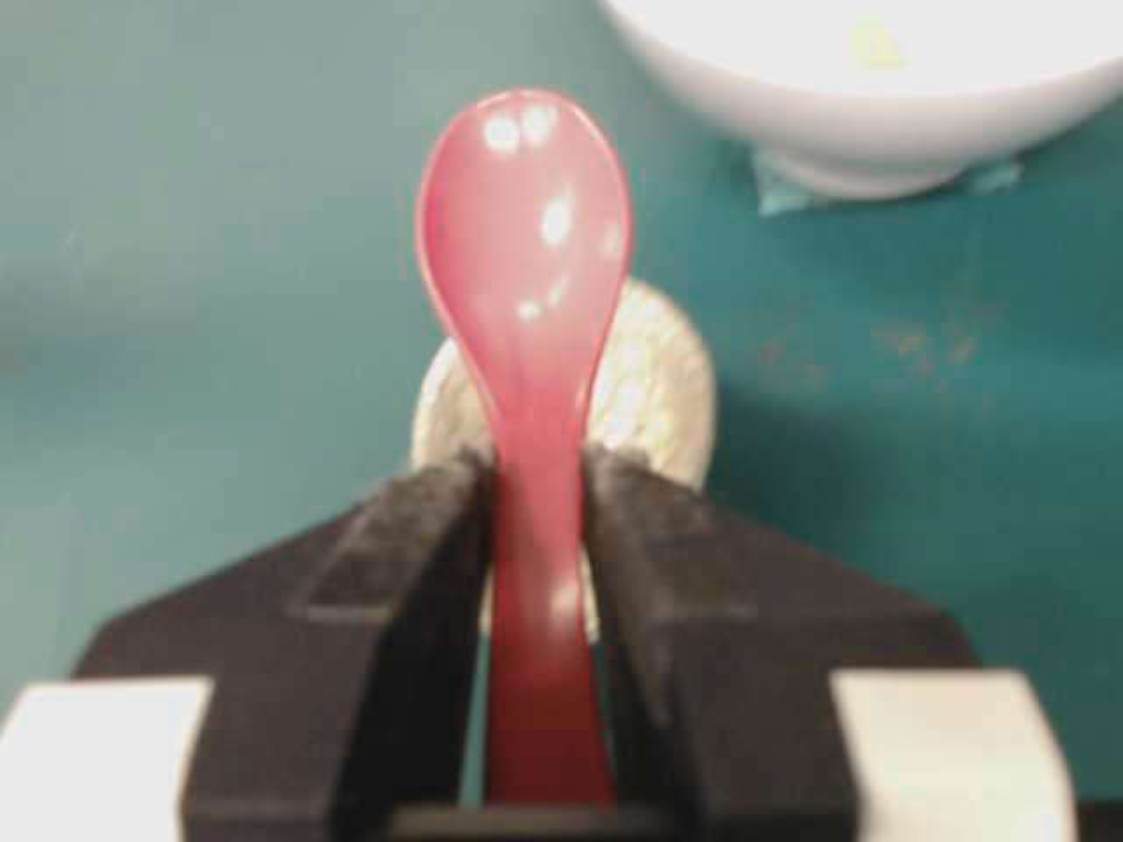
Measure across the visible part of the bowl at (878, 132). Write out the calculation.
True span ≈ 8.9 cm
Edge pixels: (690, 108), (1104, 108)
Span in pixels = 1104 - 690 = 414 px
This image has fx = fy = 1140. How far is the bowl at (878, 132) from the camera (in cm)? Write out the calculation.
Depth = focal length · true span / span in pixels = 1140 · 8.9 / 414 = 24.5 cm
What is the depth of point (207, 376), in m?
0.296
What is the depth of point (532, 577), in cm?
15.8
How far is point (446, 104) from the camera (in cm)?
34.5
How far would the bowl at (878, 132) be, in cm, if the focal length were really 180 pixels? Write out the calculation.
Depth = focal length · true span / span in pixels = 180 · 8.9 / 414 = 3.9 cm
